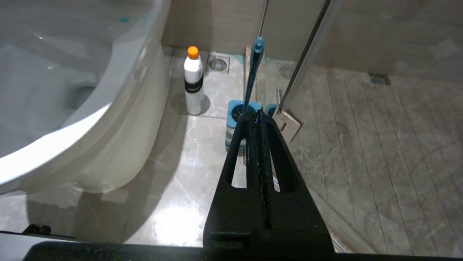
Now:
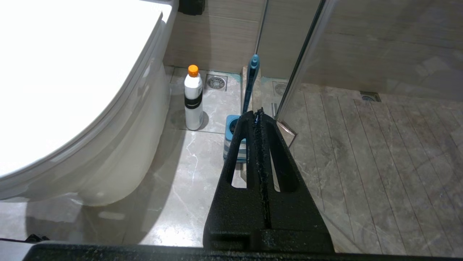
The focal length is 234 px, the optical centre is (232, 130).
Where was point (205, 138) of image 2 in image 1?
[206, 123]
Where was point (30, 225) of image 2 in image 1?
[32, 212]
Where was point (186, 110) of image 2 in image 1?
[187, 94]
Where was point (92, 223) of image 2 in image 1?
[93, 209]
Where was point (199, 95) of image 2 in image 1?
[200, 79]
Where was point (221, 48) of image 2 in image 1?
[222, 27]
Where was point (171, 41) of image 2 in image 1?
[170, 19]
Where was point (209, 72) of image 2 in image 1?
[211, 53]
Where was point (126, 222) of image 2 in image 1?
[127, 209]
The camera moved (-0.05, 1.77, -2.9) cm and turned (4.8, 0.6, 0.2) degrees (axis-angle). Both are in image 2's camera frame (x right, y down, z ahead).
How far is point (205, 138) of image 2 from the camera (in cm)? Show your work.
Same point in image 1: (206, 123)
Lens distortion: small
Corrected for the turn = (206, 123) rotated by (-4.8, -0.6, -0.2) degrees = (203, 143)
Disparity in y = 143 - 138 = 5 px, too small to triangulate
Estimated depth ≈ 89.7 cm
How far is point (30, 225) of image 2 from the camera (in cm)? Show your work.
Same point in image 1: (32, 212)
Lens distortion: small
Corrected for the turn = (32, 212) rotated by (-4.8, -0.6, -0.2) degrees = (21, 236)
Disparity in y = 236 - 225 = 11 px
Pixels from centre = 236 - 130 = 106 px
Depth = (focal length * move down - pixels from centre * move ahead) / disparity = (234 * 1.77 - 106 * (-2.9)) / 11 = (414.18 - (-307.4)) / 11 = 721.58 / 11 = 65.6 cm
